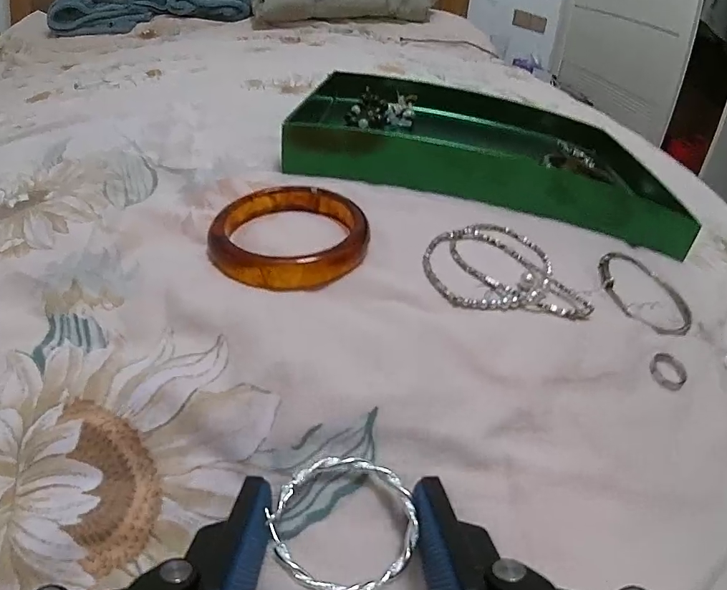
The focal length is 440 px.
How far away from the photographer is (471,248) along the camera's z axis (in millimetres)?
221

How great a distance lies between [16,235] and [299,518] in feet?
0.730

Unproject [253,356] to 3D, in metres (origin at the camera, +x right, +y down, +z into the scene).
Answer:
(-0.038, 0.021, 0.147)

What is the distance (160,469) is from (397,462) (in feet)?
0.229

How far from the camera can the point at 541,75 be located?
1.483 meters

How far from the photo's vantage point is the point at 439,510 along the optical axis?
3.70 inches

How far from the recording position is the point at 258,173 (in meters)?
0.261

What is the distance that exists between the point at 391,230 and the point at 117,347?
14.2 centimetres

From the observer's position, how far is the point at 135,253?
0.187 m

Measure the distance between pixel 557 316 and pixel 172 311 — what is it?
0.165 metres

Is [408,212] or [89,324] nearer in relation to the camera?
[89,324]

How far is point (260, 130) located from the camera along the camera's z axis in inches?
12.83

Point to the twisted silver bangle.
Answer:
(343, 530)

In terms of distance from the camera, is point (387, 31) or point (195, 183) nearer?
point (195, 183)

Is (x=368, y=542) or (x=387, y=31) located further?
(x=387, y=31)

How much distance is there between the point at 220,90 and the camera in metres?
0.439

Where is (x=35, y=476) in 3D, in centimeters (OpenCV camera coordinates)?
(-9.8, 5.0, 9.6)

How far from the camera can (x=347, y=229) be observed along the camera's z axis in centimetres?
21.8
